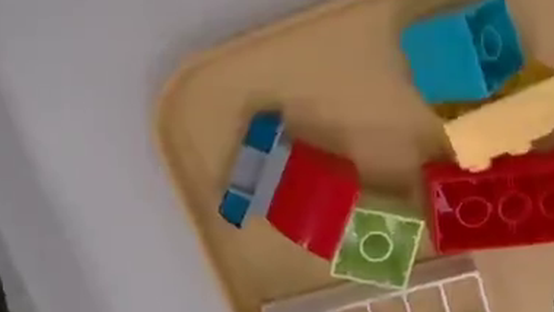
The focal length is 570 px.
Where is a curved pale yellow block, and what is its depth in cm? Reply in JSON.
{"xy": [525, 111], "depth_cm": 21.1}
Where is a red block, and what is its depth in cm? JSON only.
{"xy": [538, 196], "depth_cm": 23.0}
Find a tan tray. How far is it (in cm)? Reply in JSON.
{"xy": [327, 64], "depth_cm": 24.3}
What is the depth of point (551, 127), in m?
0.212
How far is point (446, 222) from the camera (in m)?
0.234
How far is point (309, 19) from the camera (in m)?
0.239
